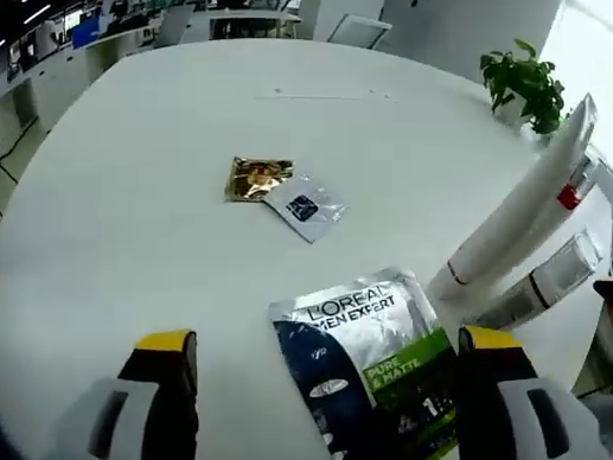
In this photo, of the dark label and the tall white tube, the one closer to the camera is the tall white tube.
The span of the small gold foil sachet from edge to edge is 0.055 m.
